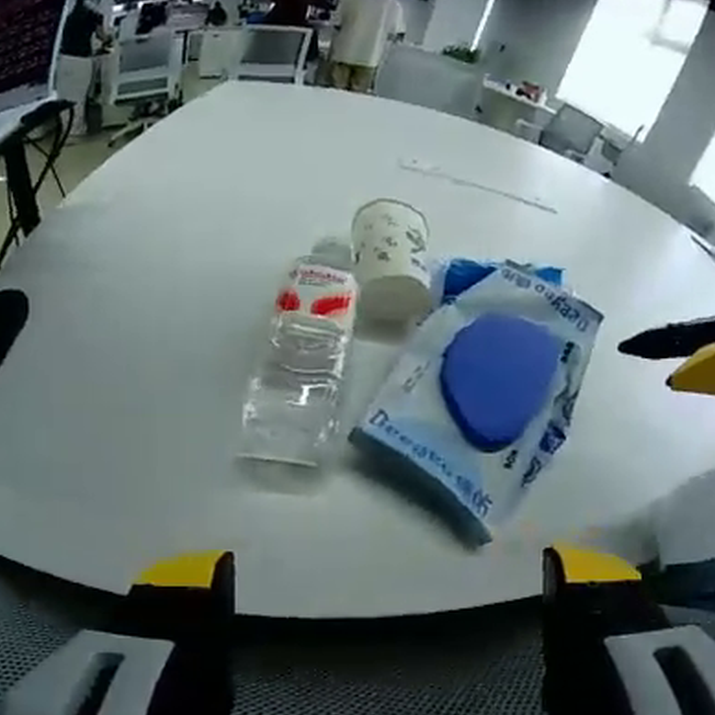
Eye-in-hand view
Say the blue tissue pack at pixel (469, 416) is blown leftward. Does it drift toward the edge or the middle of the image?
A. the edge B. the middle

B. the middle

Cropping slivers off the image's lower edge, which object is lost sooner, the blue tissue pack at pixel (469, 416) or the paper cup at pixel (390, 232)?
A. the blue tissue pack B. the paper cup

A. the blue tissue pack

At the same distance, could all of the blue tissue pack at pixel (469, 416) be captured in a frame sized to just contain the paper cup at pixel (390, 232)?
A. no B. yes

A. no

Is the statement that the paper cup at pixel (390, 232) outsizes the blue tissue pack at pixel (469, 416) in real life untrue?
A. yes B. no

A. yes

